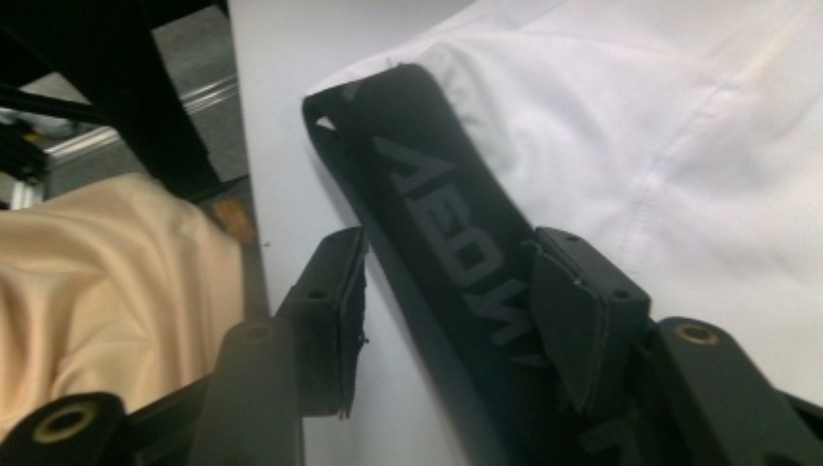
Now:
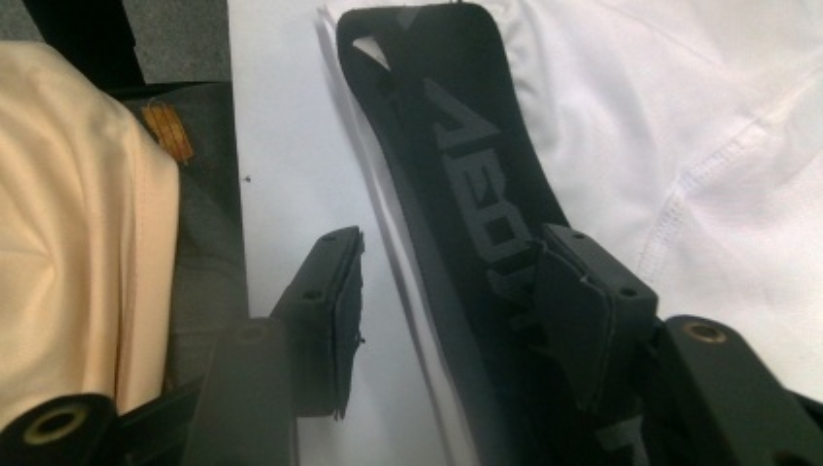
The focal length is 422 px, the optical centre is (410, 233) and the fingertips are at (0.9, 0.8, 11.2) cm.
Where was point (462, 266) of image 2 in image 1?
[439, 294]
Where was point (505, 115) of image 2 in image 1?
[457, 150]
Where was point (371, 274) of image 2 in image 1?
[368, 297]
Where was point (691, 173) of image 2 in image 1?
[662, 156]
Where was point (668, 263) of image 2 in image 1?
[651, 250]
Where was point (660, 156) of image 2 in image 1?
[620, 149]
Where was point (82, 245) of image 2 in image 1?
[171, 327]
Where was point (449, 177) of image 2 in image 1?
[414, 218]
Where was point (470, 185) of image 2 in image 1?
[436, 220]
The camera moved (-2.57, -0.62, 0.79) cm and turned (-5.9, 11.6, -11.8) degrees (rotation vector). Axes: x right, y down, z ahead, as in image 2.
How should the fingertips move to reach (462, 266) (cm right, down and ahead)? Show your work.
In image 1: (439, 294)
Lens distortion: small
With the camera's turn undone = (439, 294) rotated by (5.9, -11.6, 11.8) degrees = (345, 246)
Parallax in x = 345 − 462 = -117 px
Pixels from centre = 345 − 410 = -65 px
Depth = (focal length × move right − pixels from centre × move ahead) ÷ parallax = (422 × (-2.57) − (-65) × 0.79) ÷ (-117) = (-1084.54 − (-51.35)) ÷ (-117) = -1033.19 ÷ (-117) = 8.8 cm
Right of the camera = (x − centre x) × depth ÷ focal length = (462 − 410) × 8.8 ÷ 422 = 1.1 cm
Down from the camera = (y − centre y) × depth ÷ focal length = (266 − 233) × 8.8 ÷ 422 = 0.7 cm
Offset = (right, down, depth) − fingertips = (1.1, 0.7, 8.8) − (0.9, 0.8, 11.2) = (0.2, -0.1, -2.4) cm
Would the fingertips close on that exact spot? yes
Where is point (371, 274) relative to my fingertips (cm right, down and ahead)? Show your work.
In image 1: (368, 297)
Lens distortion: small
With the camera's turn undone = (368, 297) rotated by (5.9, -11.6, 11.8) degrees = (272, 236)
Parallax in x = 272 − 371 = -99 px
Pixels from centre = 272 − 410 = -138 px
Depth = (focal length × move right − pixels from centre × move ahead) ÷ parallax = (422 × (-2.57) − (-138) × 0.79) ÷ (-99) = (-1084.54 − (-109.02)) ÷ (-99) = -975.52 ÷ (-99) = 9.9 cm
Right of the camera = (x − centre x) × depth ÷ focal length = (371 − 410) × 9.9 ÷ 422 = -0.9 cm
Down from the camera = (y − centre y) × depth ÷ focal length = (274 − 233) × 9.9 ÷ 422 = 1.0 cm
Offset = (right, down, depth) − fingertips = (-0.9, 1.0, 9.9) − (0.9, 0.8, 11.2) = (-1.8, 0.2, -1.3) cm
Would the fingertips close on that exact spot? yes
